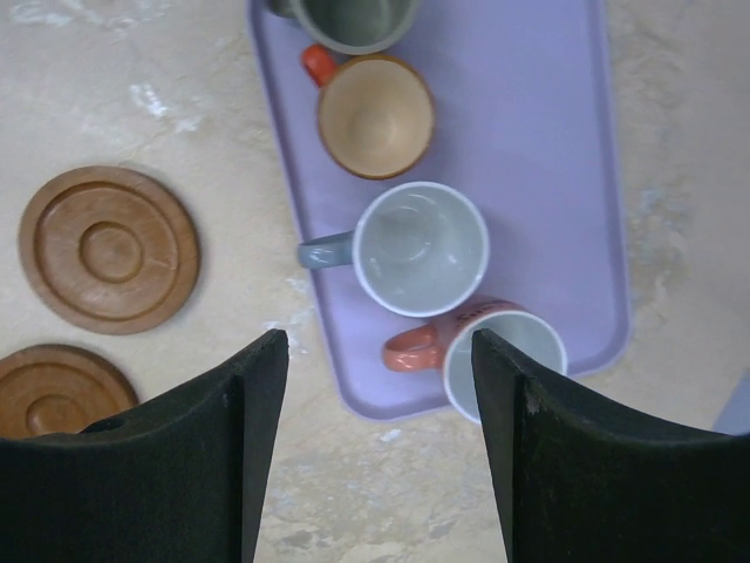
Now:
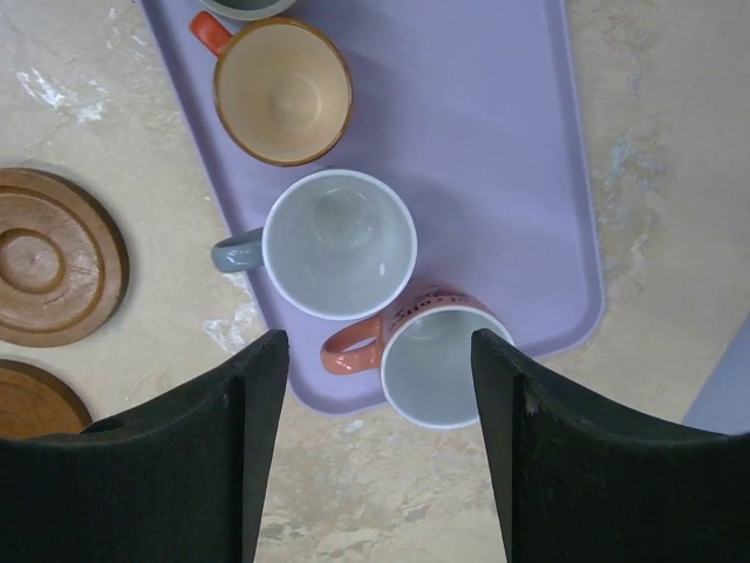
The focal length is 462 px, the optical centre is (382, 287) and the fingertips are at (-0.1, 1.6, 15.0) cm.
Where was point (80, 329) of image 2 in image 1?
[147, 320]
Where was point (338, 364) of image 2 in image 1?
[398, 362]
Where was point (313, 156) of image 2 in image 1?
[394, 173]
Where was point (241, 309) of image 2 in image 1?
[299, 312]
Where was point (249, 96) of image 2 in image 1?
[343, 117]
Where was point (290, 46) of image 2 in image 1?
[383, 78]
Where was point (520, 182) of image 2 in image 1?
[563, 213]
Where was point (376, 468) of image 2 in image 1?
[407, 479]
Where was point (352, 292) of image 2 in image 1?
[422, 294]
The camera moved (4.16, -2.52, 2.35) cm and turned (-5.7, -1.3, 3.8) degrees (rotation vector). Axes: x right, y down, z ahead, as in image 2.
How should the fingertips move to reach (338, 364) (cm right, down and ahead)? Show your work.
Same point in image 1: (398, 362)
Lens distortion: small
Corrected for the turn = (398, 362) rotated by (5.7, 1.3, -3.8) degrees = (412, 314)
Parallax in x = 412 - 338 = 74 px
Pixels from centre = 412 - 382 = 30 px
Depth = (focal length * move right - pixels from centre * move ahead) / parallax = (462 * 4.16 - 30 * 2.35) / 74 = (1921.92 - 70.5) / 74 = 1851.42 / 74 = 25.0 cm
Right of the camera = (x - centre x) * depth / focal length = (338 - 382) * 25.0 / 462 = -2.4 cm
Down from the camera = (y - centre y) * depth / focal length = (364 - 287) * 25.0 / 462 = 4.2 cm
From the fingertips = (right, down, depth) - fingertips = (-2.4, 4.2, 25.0) - (-0.1, 1.6, 15.0) = (-2.3, 2.6, 10.0) cm
Between the fingers? no
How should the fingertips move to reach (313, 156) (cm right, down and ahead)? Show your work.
Same point in image 1: (394, 173)
Lens distortion: small
Corrected for the turn = (394, 173) rotated by (5.7, 1.3, -3.8) degrees = (396, 122)
Parallax in x = 396 - 313 = 83 px
Pixels from centre = 396 - 382 = 14 px
Depth = (focal length * move right - pixels from centre * move ahead) / parallax = (462 * 4.16 - 14 * 2.35) / 83 = (1921.92 - 32.9) / 83 = 1889.02 / 83 = 22.8 cm
Right of the camera = (x - centre x) * depth / focal length = (313 - 382) * 22.8 / 462 = -3.4 cm
Down from the camera = (y - centre y) * depth / focal length = (156 - 287) * 22.8 / 462 = -6.5 cm
From the fingertips = (right, down, depth) - fingertips = (-3.4, -6.5, 22.8) - (-0.1, 1.6, 15.0) = (-3.3, -8.1, 7.8) cm
Between the fingers? no
